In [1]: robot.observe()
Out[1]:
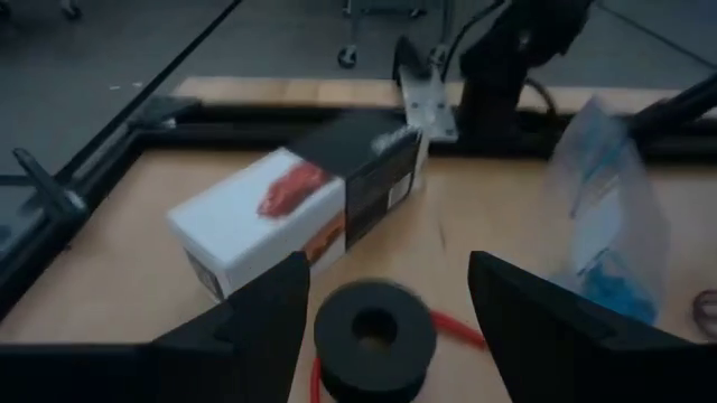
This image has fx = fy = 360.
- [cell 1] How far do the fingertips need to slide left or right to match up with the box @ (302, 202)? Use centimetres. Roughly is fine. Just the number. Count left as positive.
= 5
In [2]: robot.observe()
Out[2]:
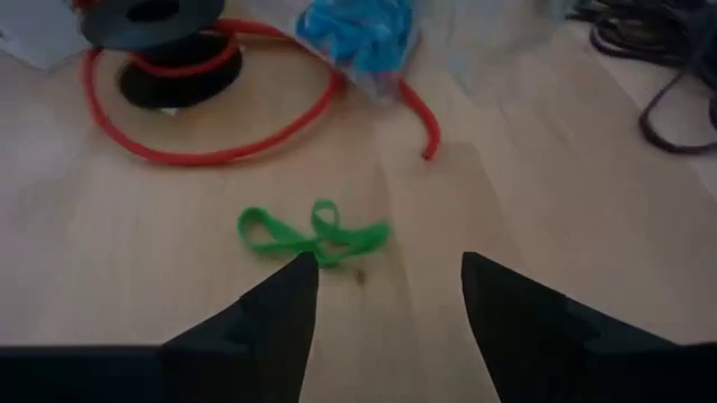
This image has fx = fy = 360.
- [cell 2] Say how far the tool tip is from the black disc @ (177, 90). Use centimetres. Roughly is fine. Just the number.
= 15
